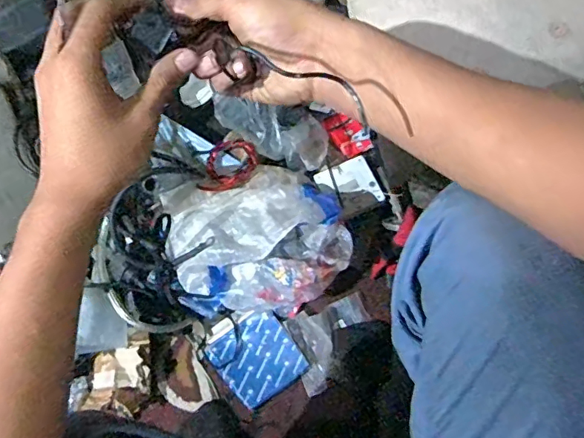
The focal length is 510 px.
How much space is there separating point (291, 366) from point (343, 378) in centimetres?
7.9

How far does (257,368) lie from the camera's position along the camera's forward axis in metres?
0.727

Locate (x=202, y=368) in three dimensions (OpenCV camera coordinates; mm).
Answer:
(-131, 217, 733)

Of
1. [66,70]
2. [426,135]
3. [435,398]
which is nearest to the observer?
[66,70]

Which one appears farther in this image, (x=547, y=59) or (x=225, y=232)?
(x=225, y=232)

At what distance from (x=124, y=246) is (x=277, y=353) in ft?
0.870

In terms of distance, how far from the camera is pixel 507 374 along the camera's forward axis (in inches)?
15.40

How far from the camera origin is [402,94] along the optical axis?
0.332 metres

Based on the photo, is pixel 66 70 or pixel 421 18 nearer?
pixel 66 70

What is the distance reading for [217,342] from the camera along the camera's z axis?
739 mm

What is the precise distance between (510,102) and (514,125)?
1.7 centimetres

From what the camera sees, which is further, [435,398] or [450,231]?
[435,398]

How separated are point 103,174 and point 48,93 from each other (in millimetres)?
60

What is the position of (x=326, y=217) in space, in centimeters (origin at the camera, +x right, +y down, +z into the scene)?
(4.7, -0.1, 69.8)

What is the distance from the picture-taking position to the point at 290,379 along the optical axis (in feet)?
2.380

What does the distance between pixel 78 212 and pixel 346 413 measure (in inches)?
21.95

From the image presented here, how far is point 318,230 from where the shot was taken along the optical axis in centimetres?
69.8

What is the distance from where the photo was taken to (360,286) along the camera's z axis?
2.555 ft

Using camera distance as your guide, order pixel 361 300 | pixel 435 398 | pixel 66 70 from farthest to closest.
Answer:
pixel 361 300, pixel 435 398, pixel 66 70

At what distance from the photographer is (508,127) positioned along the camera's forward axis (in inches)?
12.59

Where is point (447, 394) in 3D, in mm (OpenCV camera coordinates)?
(129, 145, 426)

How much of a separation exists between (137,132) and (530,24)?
0.430 m

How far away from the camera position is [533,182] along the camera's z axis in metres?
0.322
